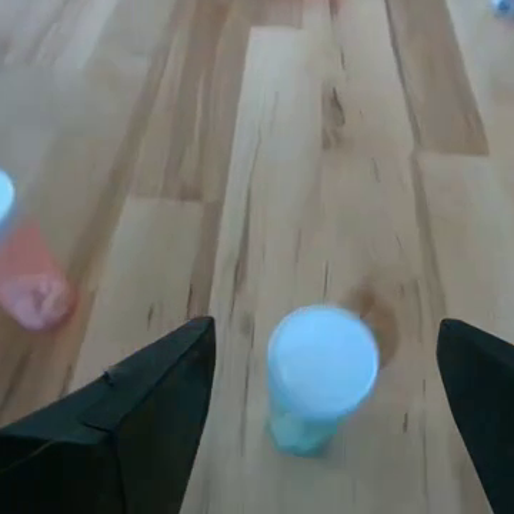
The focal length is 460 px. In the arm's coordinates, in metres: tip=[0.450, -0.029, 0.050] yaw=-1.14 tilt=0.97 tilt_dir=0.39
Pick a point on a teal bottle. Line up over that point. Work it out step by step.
Teal bottle: pixel (320, 374)
Going straight down, the gripper lands at: (336, 341)
Offset right in the image ≈ -0.005 m
Offset up in the image ≈ -0.008 m
Image right, in the arm's axes = (cos(yaw), sin(yaw)) = (cos(-1.14), sin(-1.14)) = (0.418, -0.909)
Image up, in the arm's axes = (-sin(yaw), cos(yaw)) = (0.909, 0.418)
Move = offset right · image right + offset up · image up = -0.005 · (0.418, -0.909) + (-0.008) · (0.909, 0.418) = (-0.009, 0.001) m
Target = tip + move = (0.450, -0.029) + (-0.009, 0.001) = (0.441, -0.028) m
Distance to move = √((-0.009)² + 0.001²) = 0.009 m
Lined up already (within 0.02 m)? 0.009 < 0.02, so yes
